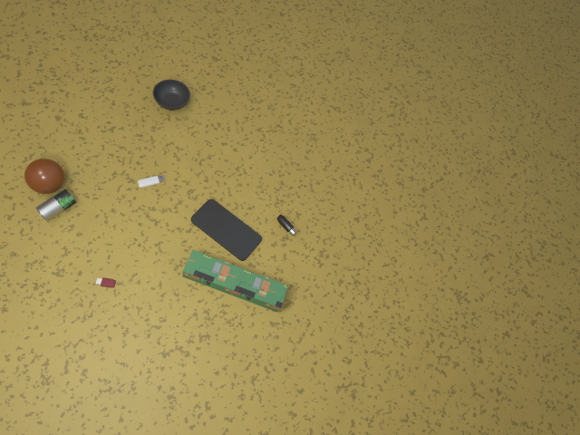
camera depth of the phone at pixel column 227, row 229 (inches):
34.1
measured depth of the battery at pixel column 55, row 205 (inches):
31.0
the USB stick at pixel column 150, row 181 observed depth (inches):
34.3
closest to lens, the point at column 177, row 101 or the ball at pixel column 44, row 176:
ball at pixel column 44, row 176
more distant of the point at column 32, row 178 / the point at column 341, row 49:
point at column 341, row 49
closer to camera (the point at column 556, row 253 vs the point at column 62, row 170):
point at column 62, row 170
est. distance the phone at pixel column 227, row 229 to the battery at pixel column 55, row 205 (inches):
12.5
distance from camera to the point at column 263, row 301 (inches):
31.1
